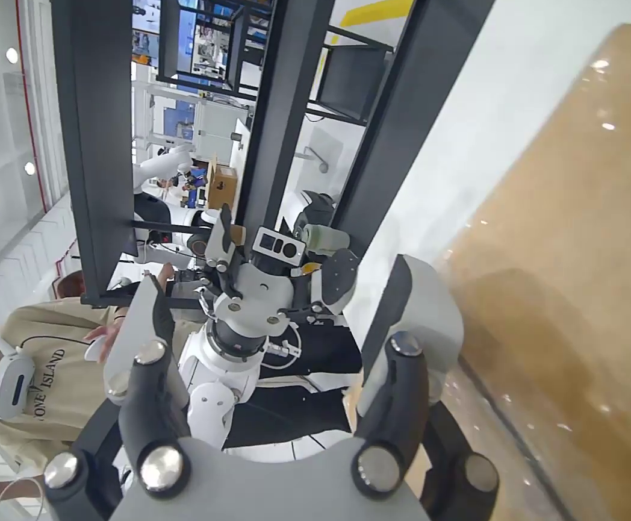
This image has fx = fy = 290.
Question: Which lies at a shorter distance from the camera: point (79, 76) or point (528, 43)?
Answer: point (528, 43)

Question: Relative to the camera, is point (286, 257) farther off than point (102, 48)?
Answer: no

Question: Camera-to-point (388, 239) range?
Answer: approx. 45.0 cm

